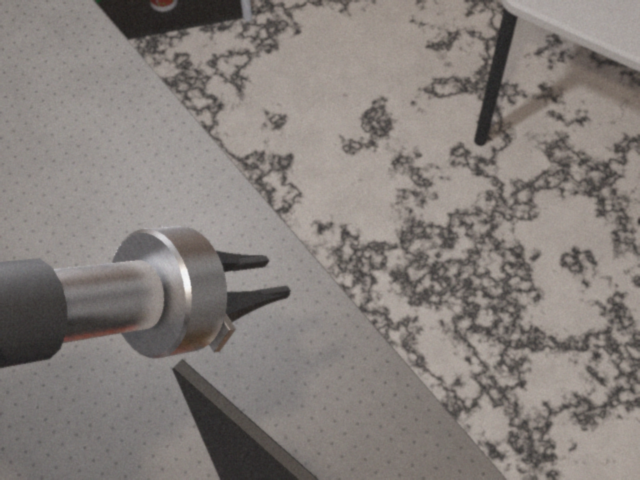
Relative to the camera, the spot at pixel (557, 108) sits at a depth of 2134 mm.
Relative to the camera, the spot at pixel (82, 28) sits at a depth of 1232 mm.
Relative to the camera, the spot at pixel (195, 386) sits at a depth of 526 mm.
